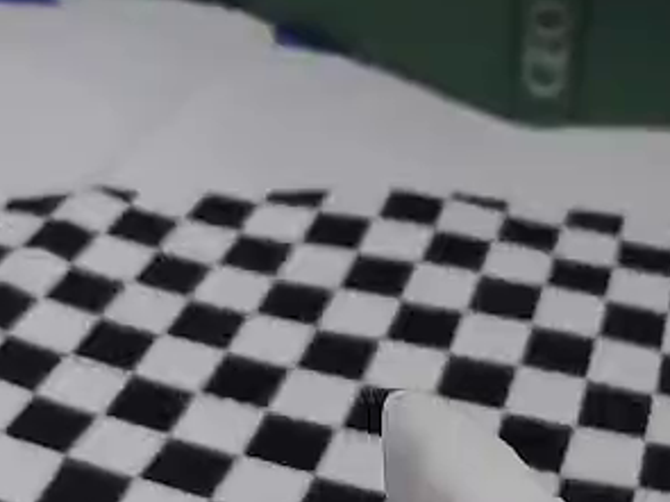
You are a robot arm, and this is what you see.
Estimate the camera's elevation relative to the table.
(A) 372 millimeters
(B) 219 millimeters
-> (B)
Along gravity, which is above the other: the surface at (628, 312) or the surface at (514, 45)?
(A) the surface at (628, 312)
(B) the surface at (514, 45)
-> (B)
